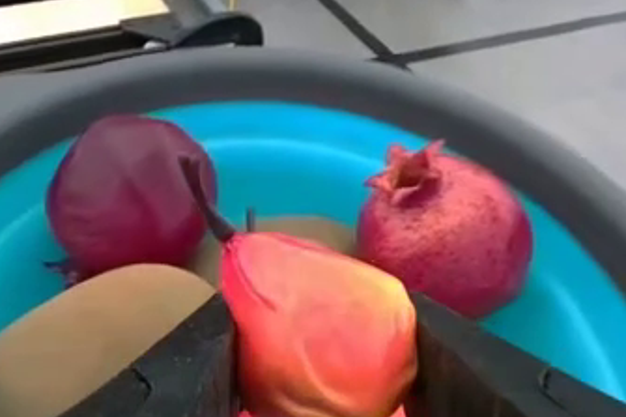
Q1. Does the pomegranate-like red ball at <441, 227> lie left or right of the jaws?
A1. Hmm, right.

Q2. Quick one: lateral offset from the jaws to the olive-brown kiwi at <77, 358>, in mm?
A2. Approximately 48 mm to the left.

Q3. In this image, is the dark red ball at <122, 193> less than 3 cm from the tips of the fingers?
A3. Nope

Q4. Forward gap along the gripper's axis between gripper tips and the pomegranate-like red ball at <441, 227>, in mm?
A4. Something like 43 mm.

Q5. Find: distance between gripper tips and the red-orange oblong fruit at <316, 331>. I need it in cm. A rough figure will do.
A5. Estimated at 2 cm.

